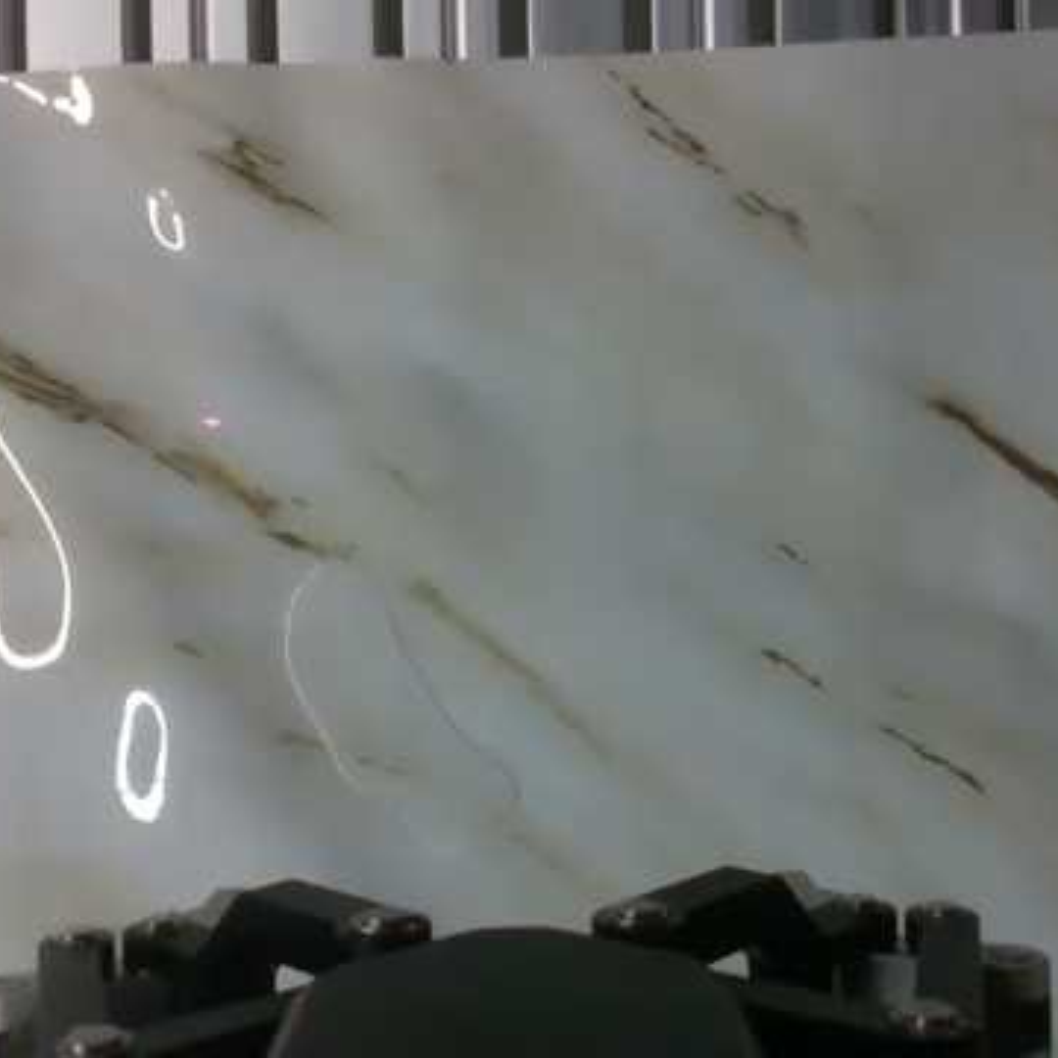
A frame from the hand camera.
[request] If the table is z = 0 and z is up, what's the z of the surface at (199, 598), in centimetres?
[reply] ~0 cm
